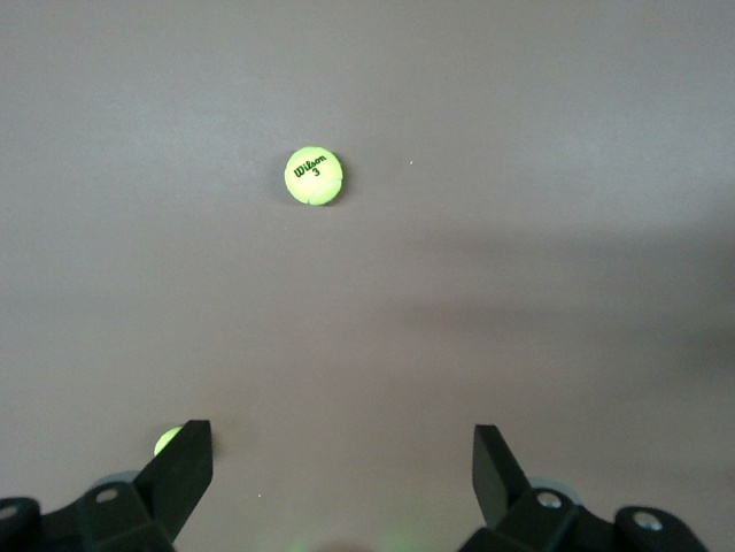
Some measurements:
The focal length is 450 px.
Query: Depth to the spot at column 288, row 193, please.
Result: Approx. 22.5 inches
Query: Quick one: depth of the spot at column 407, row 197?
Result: Approx. 22.7 inches
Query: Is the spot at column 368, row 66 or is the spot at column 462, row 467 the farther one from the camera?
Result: The spot at column 462, row 467
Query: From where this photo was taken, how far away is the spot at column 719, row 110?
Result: Approx. 22.0 inches
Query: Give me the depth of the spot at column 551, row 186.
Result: Approx. 22.7 inches
